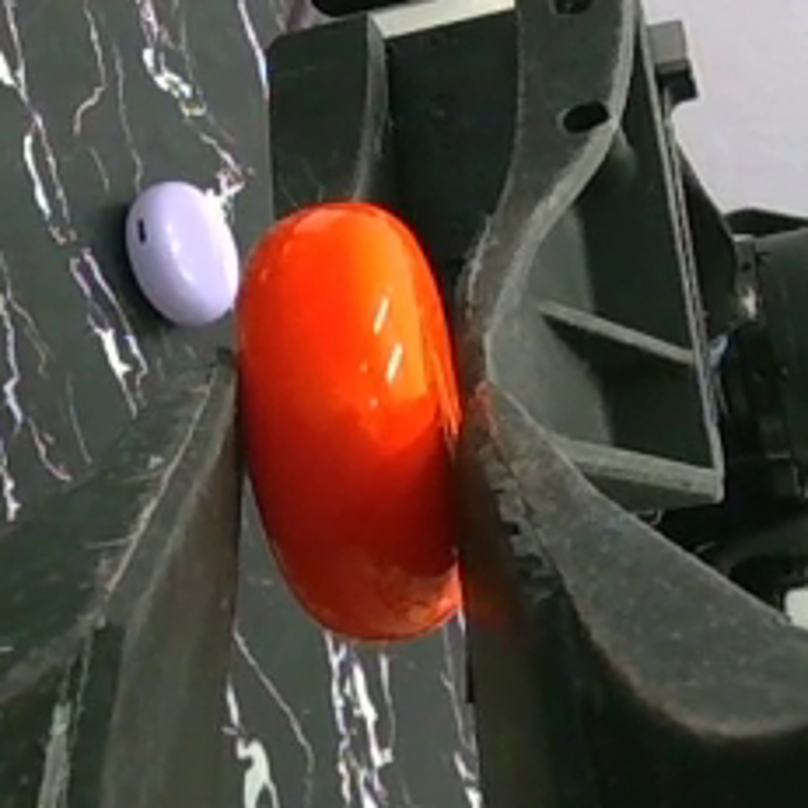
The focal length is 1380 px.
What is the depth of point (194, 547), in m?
0.104
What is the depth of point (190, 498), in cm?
10.8
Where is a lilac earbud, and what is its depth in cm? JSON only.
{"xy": [183, 250], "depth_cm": 45.0}
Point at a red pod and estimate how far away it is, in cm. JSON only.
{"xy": [344, 334], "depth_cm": 14.0}
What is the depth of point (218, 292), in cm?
46.4
